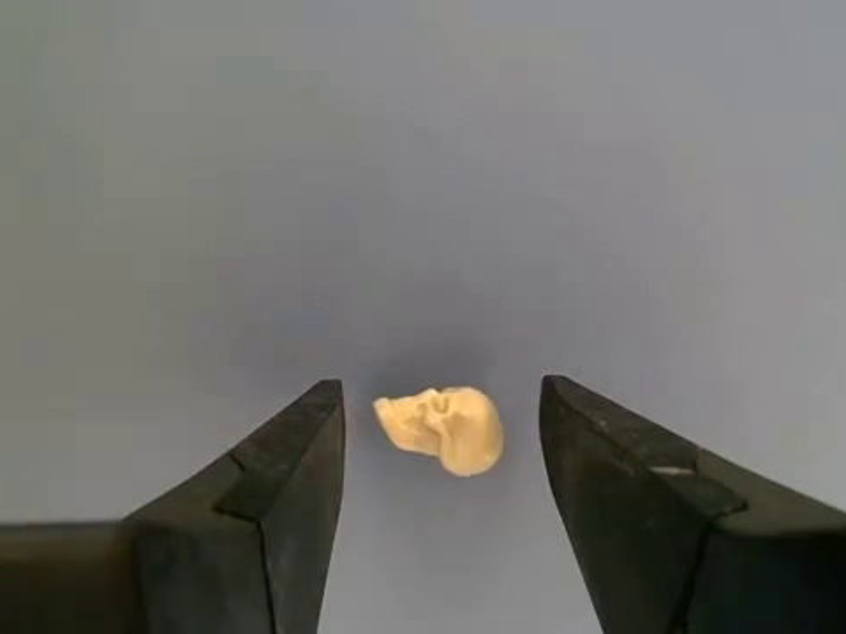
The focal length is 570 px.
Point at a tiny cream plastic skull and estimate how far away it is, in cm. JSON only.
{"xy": [439, 423], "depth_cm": 10.7}
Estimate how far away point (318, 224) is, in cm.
10.9
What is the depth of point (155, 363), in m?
0.11
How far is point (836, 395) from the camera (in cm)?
12.2
